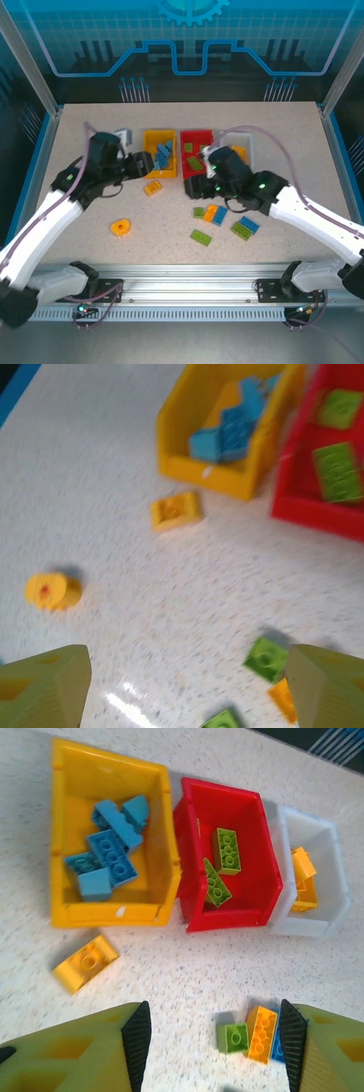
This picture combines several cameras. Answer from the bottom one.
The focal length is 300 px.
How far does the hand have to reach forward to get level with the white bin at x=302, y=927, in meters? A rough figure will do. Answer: 0.31 meters in the pointing direction.
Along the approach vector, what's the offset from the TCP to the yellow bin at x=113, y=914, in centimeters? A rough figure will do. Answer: 20 centimeters from the fingertips.
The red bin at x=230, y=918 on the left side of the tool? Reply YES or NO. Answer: NO
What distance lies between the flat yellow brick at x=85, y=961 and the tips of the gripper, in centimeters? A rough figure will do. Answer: I'd put it at 24 centimeters.
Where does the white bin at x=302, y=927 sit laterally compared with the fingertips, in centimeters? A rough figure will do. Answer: 13 centimeters right.
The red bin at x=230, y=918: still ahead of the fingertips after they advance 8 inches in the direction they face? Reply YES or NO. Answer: YES
